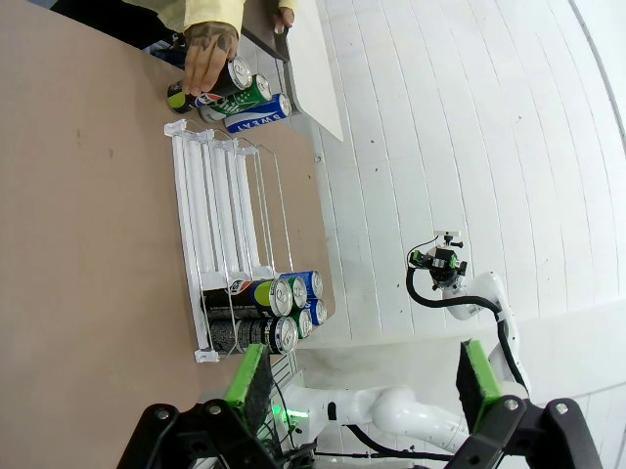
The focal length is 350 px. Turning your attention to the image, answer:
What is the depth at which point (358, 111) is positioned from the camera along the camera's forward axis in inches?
78.86

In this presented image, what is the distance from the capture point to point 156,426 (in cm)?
8.7

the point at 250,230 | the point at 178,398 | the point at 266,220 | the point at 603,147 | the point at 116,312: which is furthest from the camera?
the point at 603,147

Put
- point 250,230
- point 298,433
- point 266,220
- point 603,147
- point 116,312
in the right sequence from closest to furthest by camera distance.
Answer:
point 116,312
point 250,230
point 266,220
point 298,433
point 603,147

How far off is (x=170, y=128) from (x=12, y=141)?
10.70 inches

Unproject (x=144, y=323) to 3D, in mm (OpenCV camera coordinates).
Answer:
(-223, 113, 427)

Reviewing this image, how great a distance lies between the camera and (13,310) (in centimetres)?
25.6

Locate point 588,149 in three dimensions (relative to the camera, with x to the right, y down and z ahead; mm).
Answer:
(1564, -506, 1531)

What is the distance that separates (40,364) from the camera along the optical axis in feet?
0.90

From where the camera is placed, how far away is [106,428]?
1.082 ft

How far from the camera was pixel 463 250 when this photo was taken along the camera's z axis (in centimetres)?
181.1

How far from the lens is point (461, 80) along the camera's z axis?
1777mm

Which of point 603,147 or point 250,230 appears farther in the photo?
point 603,147

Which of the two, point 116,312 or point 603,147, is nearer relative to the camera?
point 116,312

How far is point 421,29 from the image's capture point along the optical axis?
183.7 centimetres

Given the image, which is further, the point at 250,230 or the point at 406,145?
the point at 406,145

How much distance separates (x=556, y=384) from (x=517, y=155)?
1.33 m

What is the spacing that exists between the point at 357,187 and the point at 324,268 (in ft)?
3.42

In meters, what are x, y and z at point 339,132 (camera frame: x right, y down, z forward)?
(0.131, -0.509, 1.637)

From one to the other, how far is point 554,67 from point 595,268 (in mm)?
1186

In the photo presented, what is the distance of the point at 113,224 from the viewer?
1.318 feet

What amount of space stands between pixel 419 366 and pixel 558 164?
140.7cm

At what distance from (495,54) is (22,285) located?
228.3 cm
